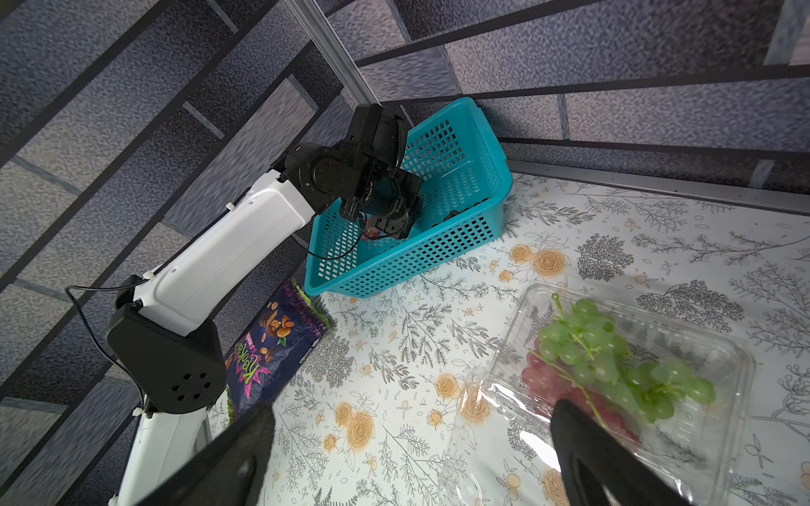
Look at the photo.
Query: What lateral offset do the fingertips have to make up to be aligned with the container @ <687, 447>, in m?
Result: Right by 0.235 meters.
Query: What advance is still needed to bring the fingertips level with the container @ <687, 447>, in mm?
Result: ~86 millimeters.
